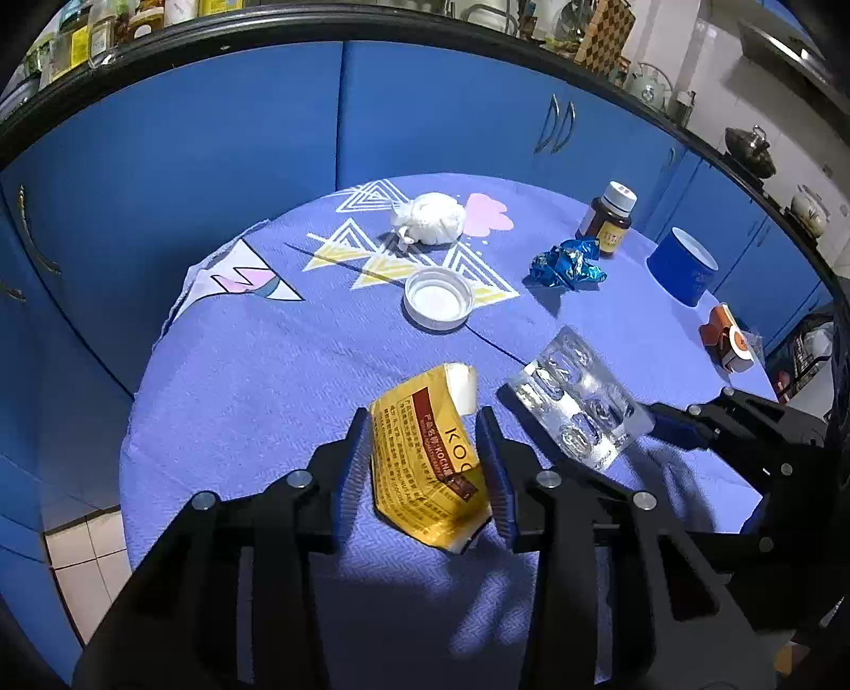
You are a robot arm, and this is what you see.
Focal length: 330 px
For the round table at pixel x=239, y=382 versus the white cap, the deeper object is the white cap.
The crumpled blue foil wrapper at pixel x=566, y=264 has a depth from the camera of 20.3 centimetres.
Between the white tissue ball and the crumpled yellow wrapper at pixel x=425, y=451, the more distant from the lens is the white tissue ball.
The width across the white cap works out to 4.1 centimetres.
